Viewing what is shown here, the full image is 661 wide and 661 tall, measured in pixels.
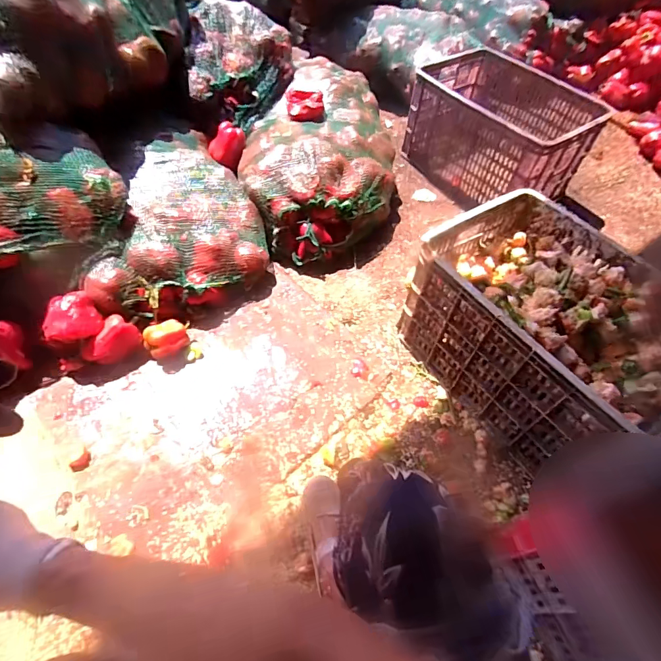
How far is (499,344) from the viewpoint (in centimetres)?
74.5

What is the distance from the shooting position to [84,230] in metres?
0.880

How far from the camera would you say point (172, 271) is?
0.931 metres

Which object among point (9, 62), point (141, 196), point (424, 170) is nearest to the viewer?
point (9, 62)

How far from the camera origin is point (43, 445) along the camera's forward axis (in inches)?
31.78

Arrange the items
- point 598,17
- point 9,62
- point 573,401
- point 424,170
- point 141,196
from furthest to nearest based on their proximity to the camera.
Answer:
point 598,17 > point 424,170 > point 141,196 > point 9,62 > point 573,401

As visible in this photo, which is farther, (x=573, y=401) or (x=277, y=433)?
(x=277, y=433)

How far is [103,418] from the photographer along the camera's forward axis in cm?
85.1

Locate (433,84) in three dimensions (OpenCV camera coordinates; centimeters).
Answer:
(32.8, -78.3, 129.3)

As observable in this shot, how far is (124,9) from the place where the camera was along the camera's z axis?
1.019 meters

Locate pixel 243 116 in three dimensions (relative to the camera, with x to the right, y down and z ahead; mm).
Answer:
(-271, -665, 1263)

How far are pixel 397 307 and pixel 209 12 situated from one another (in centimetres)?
107.4

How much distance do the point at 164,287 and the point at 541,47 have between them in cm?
199.5

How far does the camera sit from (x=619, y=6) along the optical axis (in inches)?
70.98

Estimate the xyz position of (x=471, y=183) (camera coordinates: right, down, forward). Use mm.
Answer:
(465, -486, 1342)

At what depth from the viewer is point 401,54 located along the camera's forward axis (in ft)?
5.434

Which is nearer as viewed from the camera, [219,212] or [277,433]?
[277,433]

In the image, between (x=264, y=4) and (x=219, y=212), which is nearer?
(x=219, y=212)

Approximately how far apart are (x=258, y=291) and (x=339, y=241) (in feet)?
0.863

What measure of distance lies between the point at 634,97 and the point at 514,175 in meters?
1.166

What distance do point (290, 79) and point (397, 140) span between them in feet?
1.729

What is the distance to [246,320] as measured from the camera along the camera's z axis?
1.001 m

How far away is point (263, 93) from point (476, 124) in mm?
660
